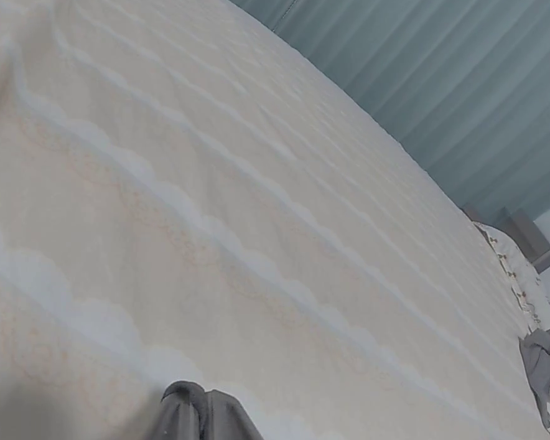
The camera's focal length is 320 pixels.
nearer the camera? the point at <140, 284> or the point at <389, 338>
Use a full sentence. From the camera's viewpoint, the closer of the point at <140, 284> and the point at <389, 338> is the point at <140, 284>.
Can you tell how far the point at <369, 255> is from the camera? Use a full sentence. The camera sees the point at <369, 255> at a depth of 286 mm.
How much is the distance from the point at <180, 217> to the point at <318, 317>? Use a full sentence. A straight line from the point at <180, 217> to the point at <318, 317> would be 96 mm long.
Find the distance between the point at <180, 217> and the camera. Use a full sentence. The distance between the camera and the point at <180, 217> comes out to 151 mm.
